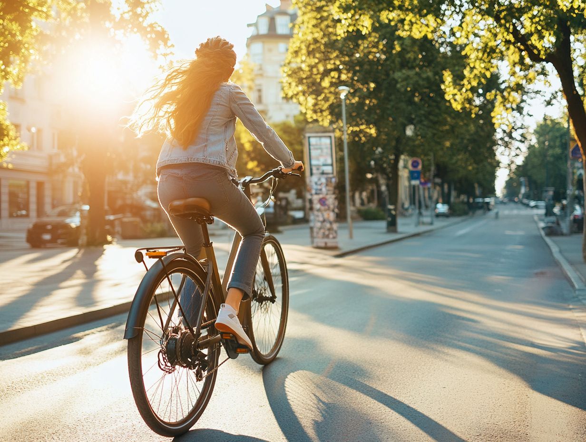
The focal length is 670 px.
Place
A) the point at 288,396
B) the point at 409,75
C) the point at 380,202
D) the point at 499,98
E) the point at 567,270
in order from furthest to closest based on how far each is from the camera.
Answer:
the point at 380,202 → the point at 409,75 → the point at 499,98 → the point at 567,270 → the point at 288,396

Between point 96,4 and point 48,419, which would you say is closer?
point 48,419

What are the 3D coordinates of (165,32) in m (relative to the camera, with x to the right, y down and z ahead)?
(-3.67, -5.42, 19.34)

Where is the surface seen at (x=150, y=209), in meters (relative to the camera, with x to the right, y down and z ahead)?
(-7.63, -0.60, 36.06)

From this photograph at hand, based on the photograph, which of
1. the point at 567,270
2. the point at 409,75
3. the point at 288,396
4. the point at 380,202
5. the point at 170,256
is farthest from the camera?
the point at 380,202

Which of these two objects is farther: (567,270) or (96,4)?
(96,4)

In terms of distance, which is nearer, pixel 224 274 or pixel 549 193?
pixel 224 274

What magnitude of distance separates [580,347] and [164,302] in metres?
4.20

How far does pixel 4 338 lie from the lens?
20.9 feet

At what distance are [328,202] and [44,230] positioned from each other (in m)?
10.1

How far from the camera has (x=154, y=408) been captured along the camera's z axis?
3.38 m

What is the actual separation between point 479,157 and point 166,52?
20.6 metres

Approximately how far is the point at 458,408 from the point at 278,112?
7518cm

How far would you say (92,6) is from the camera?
61.2 ft

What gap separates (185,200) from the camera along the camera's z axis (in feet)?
12.3

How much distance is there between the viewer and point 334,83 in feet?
93.5

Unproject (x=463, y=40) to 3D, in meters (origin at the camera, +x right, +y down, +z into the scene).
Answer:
(3.52, -3.71, 13.85)

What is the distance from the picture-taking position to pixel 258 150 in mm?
42031

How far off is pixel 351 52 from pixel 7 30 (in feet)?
54.7

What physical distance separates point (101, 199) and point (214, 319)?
17.4m

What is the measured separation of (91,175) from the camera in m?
20.5

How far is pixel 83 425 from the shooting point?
3783 millimetres

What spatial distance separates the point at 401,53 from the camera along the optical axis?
87.5ft
